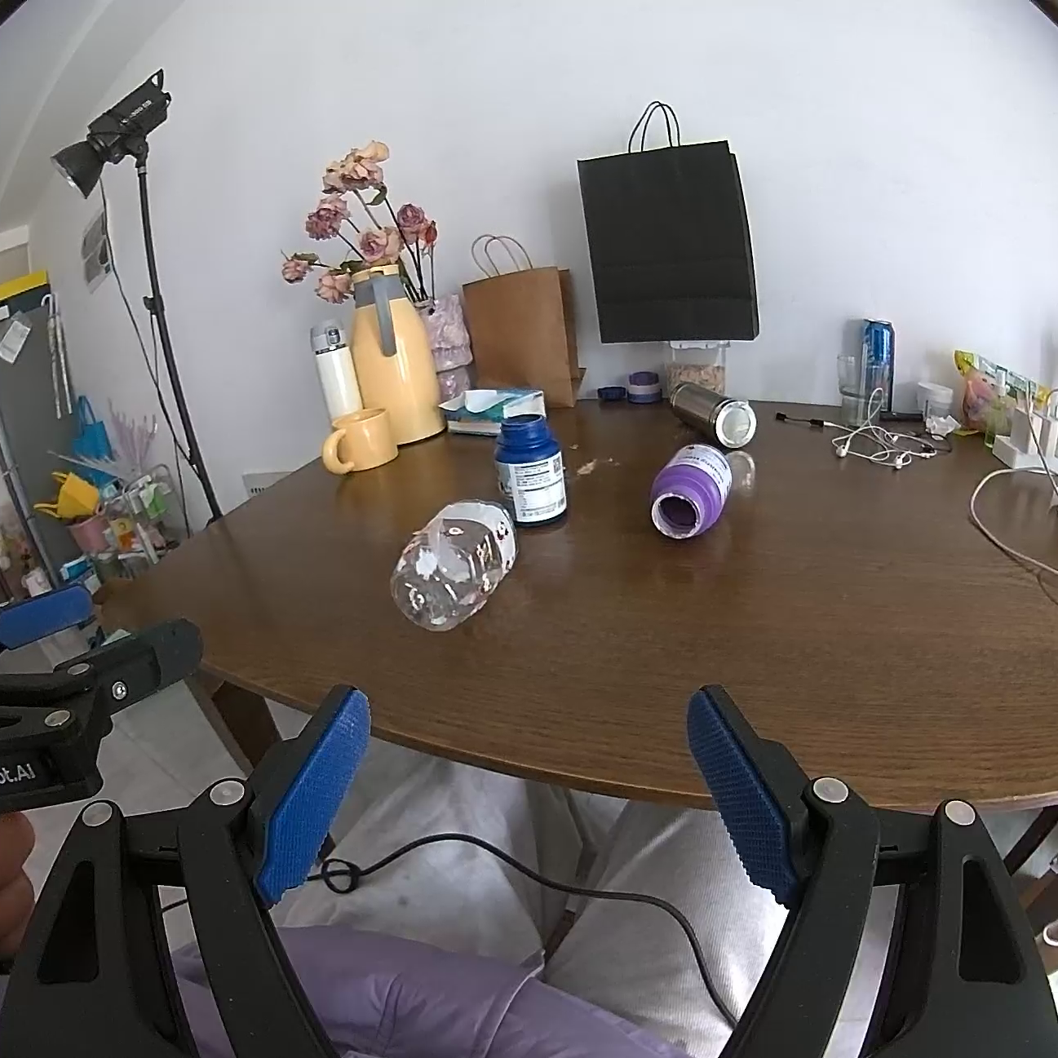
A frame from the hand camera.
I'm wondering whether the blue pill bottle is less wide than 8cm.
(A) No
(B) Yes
(B)
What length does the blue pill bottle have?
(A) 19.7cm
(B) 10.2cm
(B)
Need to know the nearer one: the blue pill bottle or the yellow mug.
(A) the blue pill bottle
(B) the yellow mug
(A)
